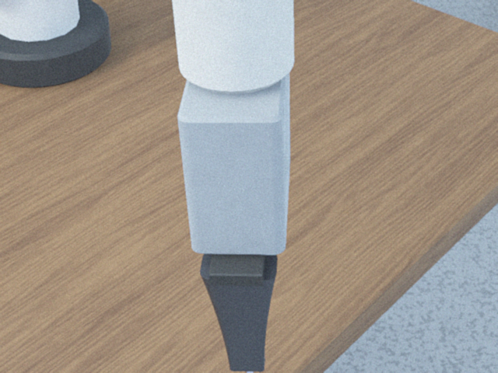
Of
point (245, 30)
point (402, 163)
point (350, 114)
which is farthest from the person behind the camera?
point (350, 114)

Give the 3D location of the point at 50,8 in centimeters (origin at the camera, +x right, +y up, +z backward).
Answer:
(-17.6, 15.9, -74.2)

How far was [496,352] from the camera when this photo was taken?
1.714 metres

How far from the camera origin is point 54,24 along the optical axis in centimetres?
75.3

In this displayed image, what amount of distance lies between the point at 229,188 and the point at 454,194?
39.2 centimetres

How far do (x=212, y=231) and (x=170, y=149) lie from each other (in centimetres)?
39.0

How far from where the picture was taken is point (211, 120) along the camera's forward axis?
0.277 metres

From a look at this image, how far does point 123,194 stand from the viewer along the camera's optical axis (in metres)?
0.644

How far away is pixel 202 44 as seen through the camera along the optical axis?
27.7cm

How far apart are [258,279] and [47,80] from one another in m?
0.500

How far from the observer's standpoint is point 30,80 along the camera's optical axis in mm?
749

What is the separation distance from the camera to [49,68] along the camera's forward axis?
2.445ft

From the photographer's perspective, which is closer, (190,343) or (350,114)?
(190,343)

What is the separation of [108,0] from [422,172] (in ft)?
1.353

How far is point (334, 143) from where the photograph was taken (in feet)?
2.292

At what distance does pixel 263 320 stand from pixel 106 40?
513mm

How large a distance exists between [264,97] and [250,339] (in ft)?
0.356

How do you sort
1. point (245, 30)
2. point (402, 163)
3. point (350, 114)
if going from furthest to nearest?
point (350, 114), point (402, 163), point (245, 30)

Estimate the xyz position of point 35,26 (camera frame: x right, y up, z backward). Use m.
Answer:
(-0.191, 0.144, -0.747)

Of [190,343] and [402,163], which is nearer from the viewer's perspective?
[190,343]

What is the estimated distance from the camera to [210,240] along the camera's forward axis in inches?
12.14

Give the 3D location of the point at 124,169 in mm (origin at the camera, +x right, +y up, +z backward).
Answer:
(-100, 14, -669)

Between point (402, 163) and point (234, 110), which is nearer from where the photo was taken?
point (234, 110)
